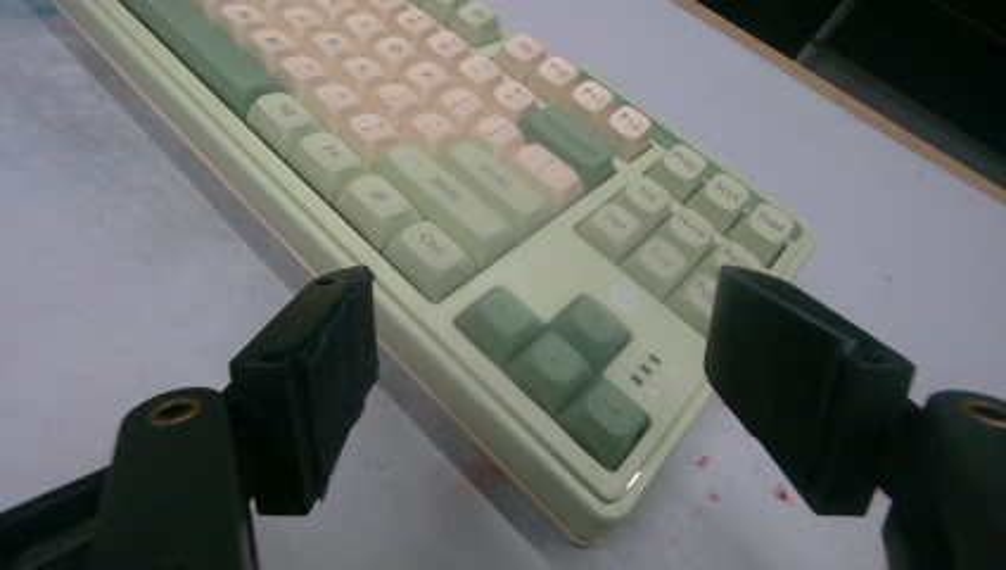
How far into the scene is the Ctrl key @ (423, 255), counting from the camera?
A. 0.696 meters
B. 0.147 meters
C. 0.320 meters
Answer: B
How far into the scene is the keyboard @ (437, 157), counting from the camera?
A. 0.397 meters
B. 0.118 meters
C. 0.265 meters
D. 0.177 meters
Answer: D
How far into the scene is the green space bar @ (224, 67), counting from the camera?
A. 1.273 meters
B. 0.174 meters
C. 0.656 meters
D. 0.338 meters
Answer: B
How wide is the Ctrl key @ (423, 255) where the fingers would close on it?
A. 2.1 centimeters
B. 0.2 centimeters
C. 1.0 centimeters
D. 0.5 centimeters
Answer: A
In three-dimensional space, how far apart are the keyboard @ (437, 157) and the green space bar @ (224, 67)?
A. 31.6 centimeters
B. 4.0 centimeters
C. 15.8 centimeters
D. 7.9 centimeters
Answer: D
